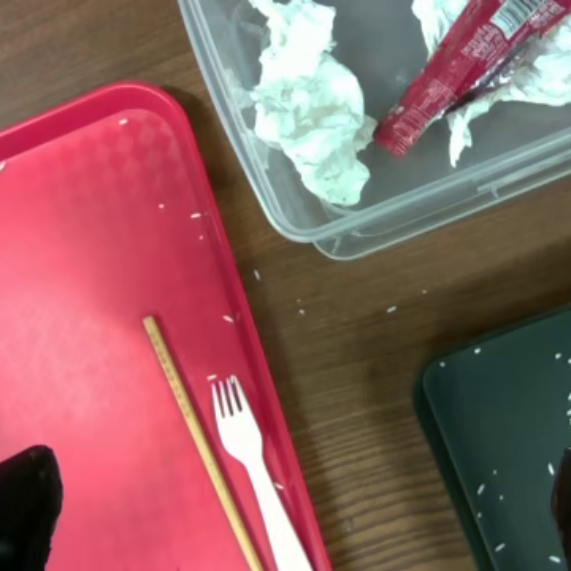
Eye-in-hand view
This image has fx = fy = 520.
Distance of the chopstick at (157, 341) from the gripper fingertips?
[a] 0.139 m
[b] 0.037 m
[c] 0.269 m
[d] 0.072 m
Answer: [c]
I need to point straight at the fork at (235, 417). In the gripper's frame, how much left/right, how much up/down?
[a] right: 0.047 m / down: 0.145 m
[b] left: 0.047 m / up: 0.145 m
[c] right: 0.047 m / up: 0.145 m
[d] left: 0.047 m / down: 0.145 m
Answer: [d]
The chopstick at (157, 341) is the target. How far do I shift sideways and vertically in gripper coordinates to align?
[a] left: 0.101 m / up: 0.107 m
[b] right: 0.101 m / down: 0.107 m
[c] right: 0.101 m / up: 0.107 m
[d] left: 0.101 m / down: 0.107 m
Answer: [d]
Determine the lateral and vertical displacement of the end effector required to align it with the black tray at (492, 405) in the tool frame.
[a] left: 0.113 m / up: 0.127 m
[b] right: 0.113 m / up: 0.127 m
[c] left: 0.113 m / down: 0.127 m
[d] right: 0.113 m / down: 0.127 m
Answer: [d]
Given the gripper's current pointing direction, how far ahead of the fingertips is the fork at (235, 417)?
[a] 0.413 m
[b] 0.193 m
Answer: [b]
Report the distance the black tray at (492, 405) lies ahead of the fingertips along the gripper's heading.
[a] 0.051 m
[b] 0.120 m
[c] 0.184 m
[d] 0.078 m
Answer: [c]
